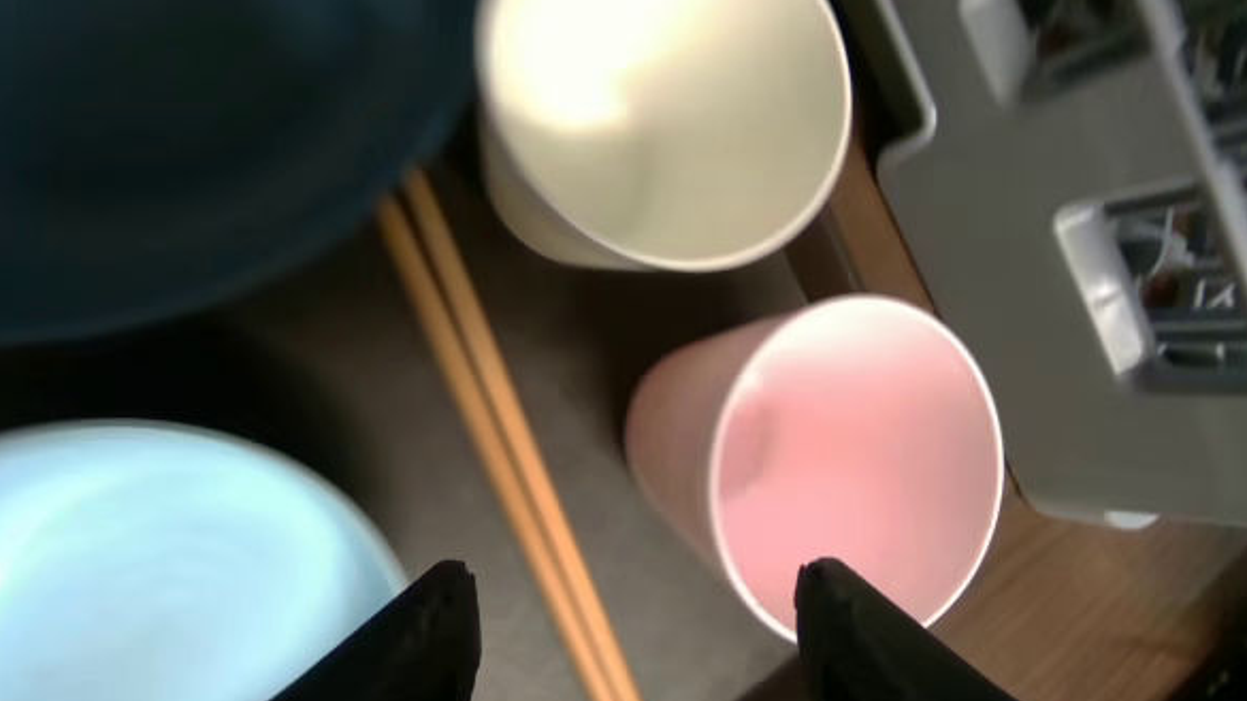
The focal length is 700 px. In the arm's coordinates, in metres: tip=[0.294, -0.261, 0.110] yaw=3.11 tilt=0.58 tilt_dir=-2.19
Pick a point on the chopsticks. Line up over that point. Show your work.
Chopsticks: pixel (504, 454)
Going straight down, the gripper lands at: (493, 472)
Gap right in the image ~ 0.003 m
Gap up in the image ~ 0.005 m
Image right, in the arm's axes = (cos(yaw), sin(yaw)) = (cos(3.11), sin(3.11)) = (-1.000, 0.032)
Image up, in the arm's axes = (-sin(yaw), cos(yaw)) = (-0.032, -1.000)
Move = gap right * image right + gap up * image up = 0.003 * (-1.000, 0.032) + 0.005 * (-0.032, -1.000) = (-0.003, -0.005) m
New position = tip + move = (0.294, -0.261) + (-0.003, -0.005) = (0.291, -0.266) m
Distance to move = sqrt((-0.003)**2 + (-0.005)**2) = 0.006 m
Lined up to begin with (within 0.02 m)? 0.006 < 0.02, so yes
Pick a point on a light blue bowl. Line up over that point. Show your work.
Light blue bowl: pixel (137, 584)
Going straight down, the gripper lands at: (493, 472)
Gap right in the image ~ -0.088 m
Gap up in the image ~ -0.025 m
Image right, in the arm's axes = (cos(yaw), sin(yaw)) = (cos(3.11), sin(3.11)) = (-1.000, 0.032)
Image up, in the arm's axes = (-sin(yaw), cos(yaw)) = (-0.032, -1.000)
Move = gap right * image right + gap up * image up = -0.088 * (-1.000, 0.032) + (-0.025) * (-0.032, -1.000) = (0.089, 0.022) m
New position = tip + move = (0.294, -0.261) + (0.089, 0.022) = (0.383, -0.239) m
Distance to move = sqrt(0.089**2 + 0.022**2) = 0.092 m
Lined up to begin with (within 0.02 m)? 0.092 >= 0.02, so no
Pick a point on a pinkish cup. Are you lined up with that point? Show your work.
Pinkish cup: pixel (851, 461)
Going straight down, the gripper lands at: (493, 472)
Gap right in the image ~ 0.090 m
Gap up in the image ~ 0.006 m
Image right, in the arm's axes = (cos(yaw), sin(yaw)) = (cos(3.11), sin(3.11)) = (-1.000, 0.032)
Image up, in the arm's axes = (-sin(yaw), cos(yaw)) = (-0.032, -1.000)
Move = gap right * image right + gap up * image up = 0.090 * (-1.000, 0.032) + 0.006 * (-0.032, -1.000) = (-0.090, -0.003) m
New position = tip + move = (0.294, -0.261) + (-0.090, -0.003) = (0.204, -0.264) m
Distance to move = sqrt((-0.090)**2 + (-0.003)**2) = 0.090 m
Lined up (within 0.02 m)? 0.090 >= 0.02, so no
